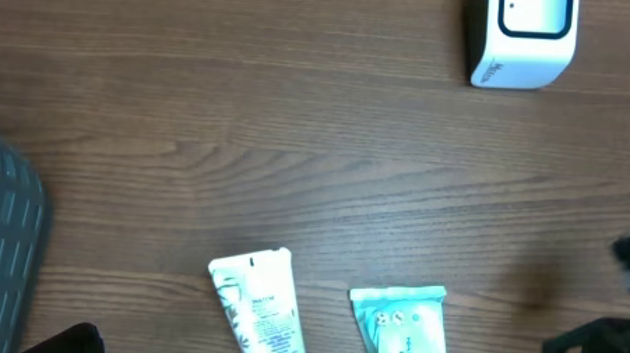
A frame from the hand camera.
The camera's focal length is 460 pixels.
I'd like the distance from the camera to the spot at (119, 29). Give it in centimeters.
46 centimetres

I need to know which of the spot at (454, 215) and the spot at (285, 341) is farther from the camera.
the spot at (454, 215)

Where along the depth axis is the spot at (309, 204), counting from the camera? Give it in centimeters.
43 centimetres

What depth would a depth sensor at the camera report for the spot at (377, 129)? Give it in centimeters.
45 centimetres

How far are the spot at (309, 204) and the spot at (285, 341) from each other? Give it in centimeters.
13 centimetres

Quick one: depth of the spot at (368, 303)? Give it in centimeters.
40 centimetres

Find the distance between the spot at (34, 36) and the camera. Give it in centimeters.
46 centimetres

